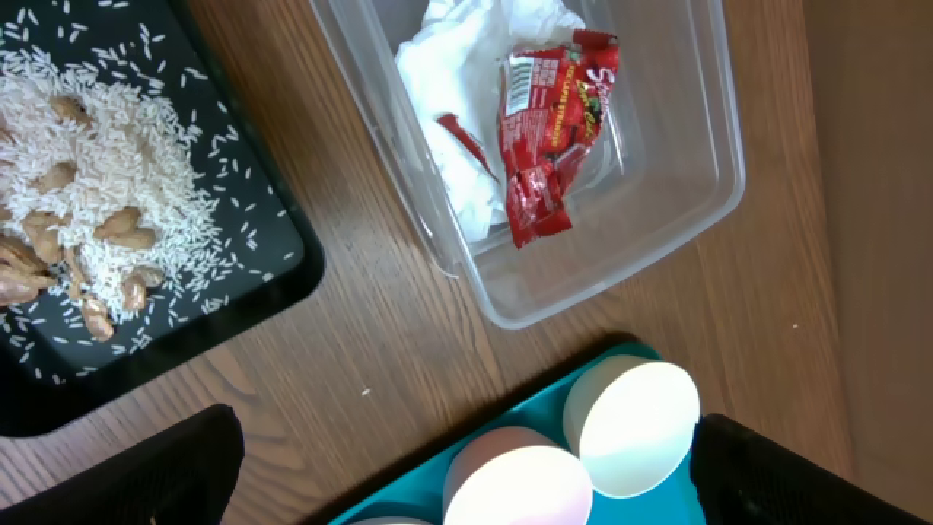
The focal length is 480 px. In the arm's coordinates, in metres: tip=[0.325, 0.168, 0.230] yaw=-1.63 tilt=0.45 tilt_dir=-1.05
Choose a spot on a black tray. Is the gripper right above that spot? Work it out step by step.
Black tray: pixel (277, 277)
Going straight down, the gripper lands at: (332, 242)
Error right in the image ≈ -0.035 m
Error up in the image ≈ -0.021 m
Image right, in the arm's axes = (cos(yaw), sin(yaw)) = (cos(-1.63), sin(-1.63)) = (-0.059, -0.998)
Image up, in the arm's axes = (-sin(yaw), cos(yaw)) = (0.998, -0.059)
Move = error right · image right + error up · image up = -0.035 · (-0.059, -0.998) + (-0.021) · (0.998, -0.059) = (-0.019, 0.036) m
New position = tip + move = (0.325, 0.168) + (-0.019, 0.036) = (0.306, 0.204) m
Distance to move = √((-0.019)² + 0.036²) = 0.041 m
Lined up (within 0.02 m)? 0.041 ≥ 0.02, so no
